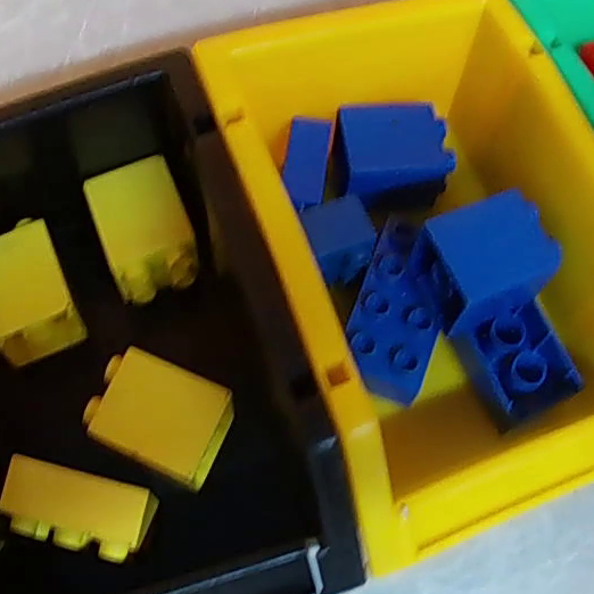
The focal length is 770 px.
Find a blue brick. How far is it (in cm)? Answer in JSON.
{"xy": [338, 227], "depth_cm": 26.8}
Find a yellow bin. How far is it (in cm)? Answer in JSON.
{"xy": [434, 497], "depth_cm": 22.7}
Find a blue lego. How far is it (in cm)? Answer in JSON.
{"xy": [394, 162], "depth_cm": 27.9}
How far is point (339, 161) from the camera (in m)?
0.29
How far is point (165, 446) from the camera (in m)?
0.24
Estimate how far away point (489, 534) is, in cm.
26.8
